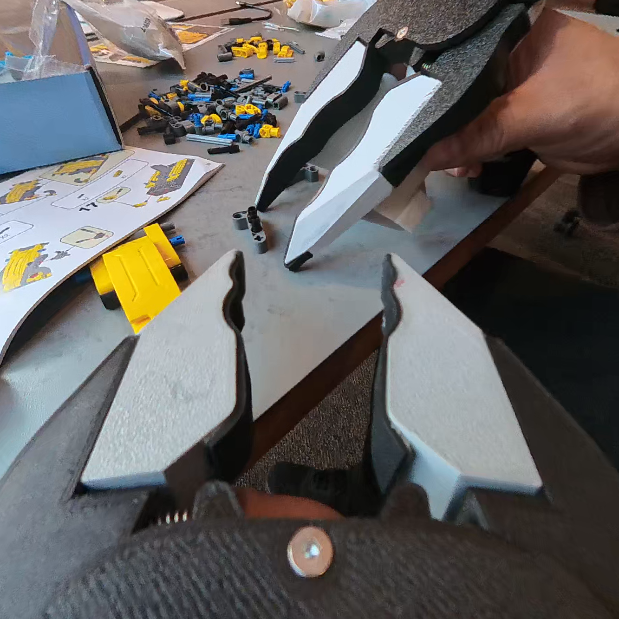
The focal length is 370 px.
I'd like the distance from the camera to pixel column 220, row 292. Use inches.
=> 4.2
Which is nearer to the camera, would you say: pixel column 598, row 316 or pixel column 421, row 31?
=> pixel column 421, row 31
How far away from the viewer does pixel column 317, row 330 sit (inches)?
=> 6.5
